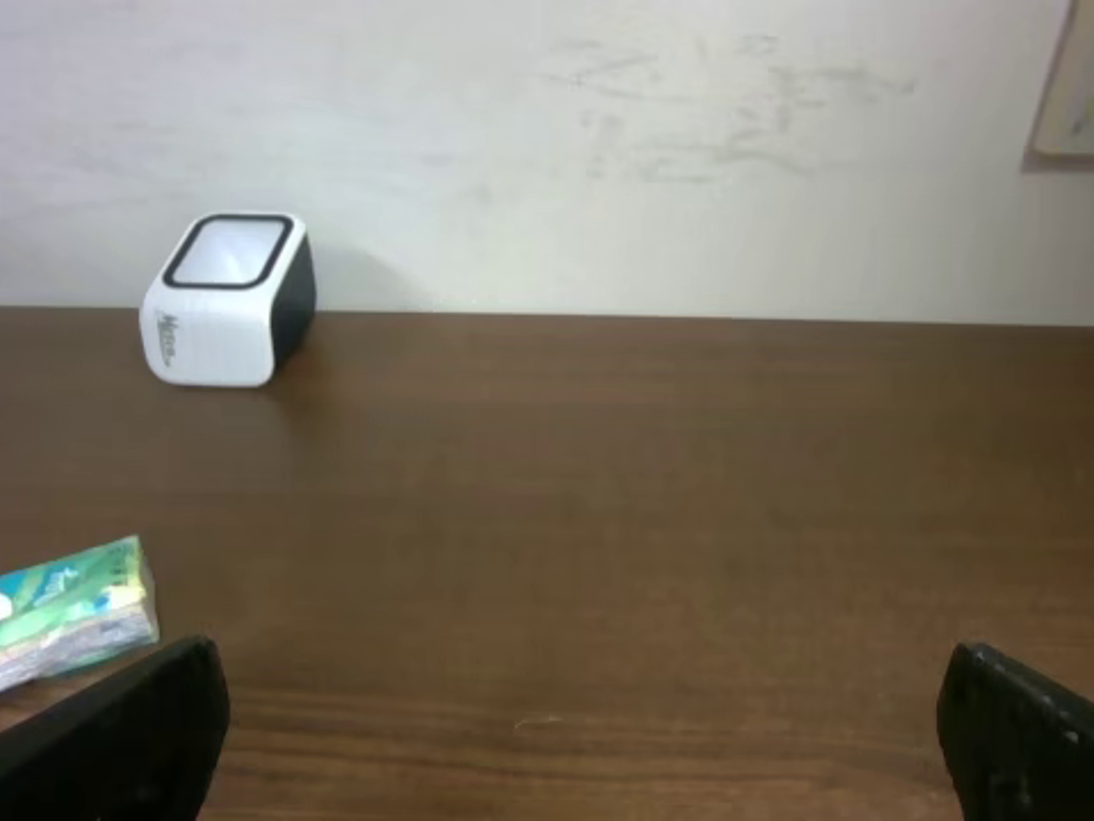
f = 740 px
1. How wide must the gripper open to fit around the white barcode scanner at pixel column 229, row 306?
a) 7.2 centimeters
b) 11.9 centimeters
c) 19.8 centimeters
b
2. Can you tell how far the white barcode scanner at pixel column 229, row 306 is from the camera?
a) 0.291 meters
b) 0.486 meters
b
